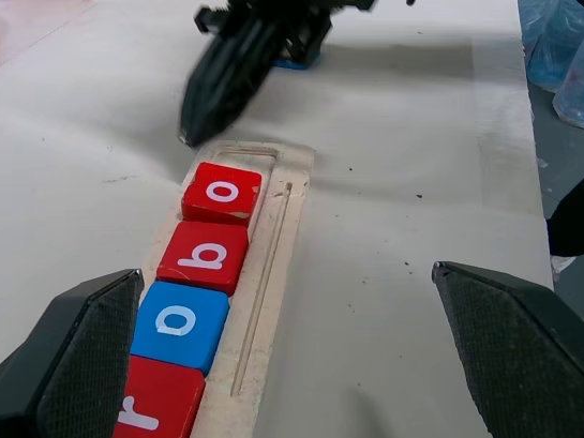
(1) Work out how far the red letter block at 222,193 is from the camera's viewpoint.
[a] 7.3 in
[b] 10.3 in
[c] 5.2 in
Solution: [a] 7.3 in
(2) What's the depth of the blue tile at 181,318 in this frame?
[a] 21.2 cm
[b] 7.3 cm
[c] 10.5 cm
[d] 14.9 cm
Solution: [d] 14.9 cm
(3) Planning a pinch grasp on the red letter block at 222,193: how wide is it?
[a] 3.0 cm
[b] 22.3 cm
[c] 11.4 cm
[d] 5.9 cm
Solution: [a] 3.0 cm
